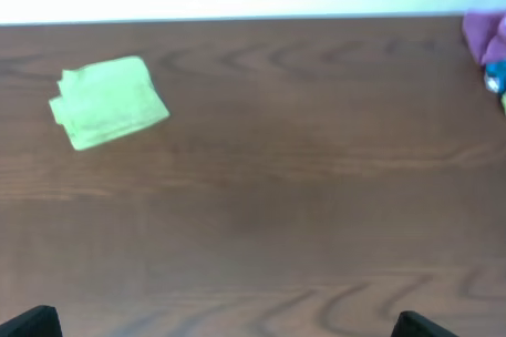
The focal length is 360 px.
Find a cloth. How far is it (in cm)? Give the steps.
Pixel: (107, 104)
Endpoints: (54, 117), (151, 83)
Span in pixels = √((151 - 54)² + (117 - 83)²) = 103 px
Real span ≈ 16.5 cm
Distance = focal length · real span / span in pixels = 360 · 16.5 / 103 = 57.7 cm
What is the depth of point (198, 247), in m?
0.54
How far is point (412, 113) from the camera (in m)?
0.66
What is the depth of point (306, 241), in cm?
56.2
